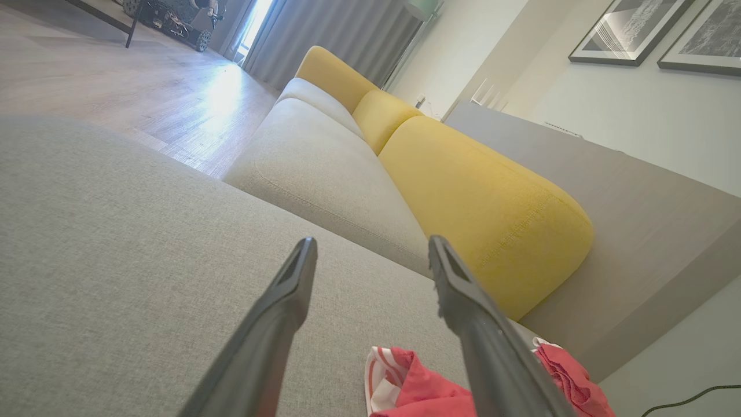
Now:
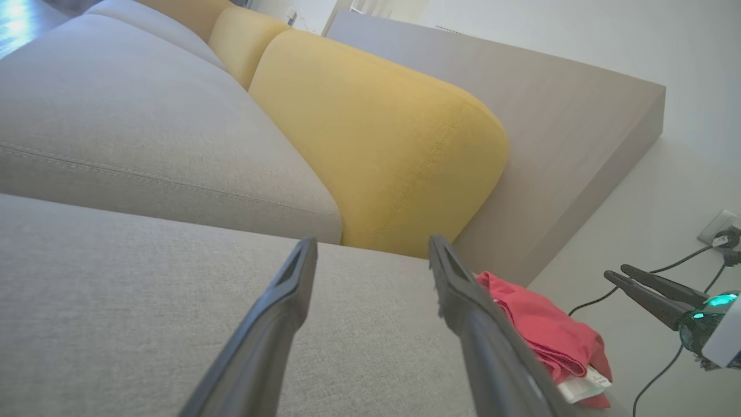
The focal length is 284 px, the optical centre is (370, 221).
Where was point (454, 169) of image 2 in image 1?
[536, 246]
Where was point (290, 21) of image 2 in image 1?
[418, 103]
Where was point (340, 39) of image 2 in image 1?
[456, 126]
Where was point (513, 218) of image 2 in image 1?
[592, 300]
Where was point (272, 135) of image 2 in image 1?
[396, 196]
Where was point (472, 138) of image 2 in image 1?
[554, 223]
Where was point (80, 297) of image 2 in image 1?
[335, 261]
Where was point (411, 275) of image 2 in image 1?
hidden
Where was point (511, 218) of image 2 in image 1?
[590, 299]
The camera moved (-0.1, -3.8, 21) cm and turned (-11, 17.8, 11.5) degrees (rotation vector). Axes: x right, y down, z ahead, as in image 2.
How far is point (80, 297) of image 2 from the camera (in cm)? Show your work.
Match in image 1: (335, 261)
Lens distortion: too large to triangulate
Depth by eye ≈ 14.5 cm
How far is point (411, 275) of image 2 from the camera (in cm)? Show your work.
Match in image 1: hidden, so can't triangulate
Depth by eye ≈ 40.6 cm
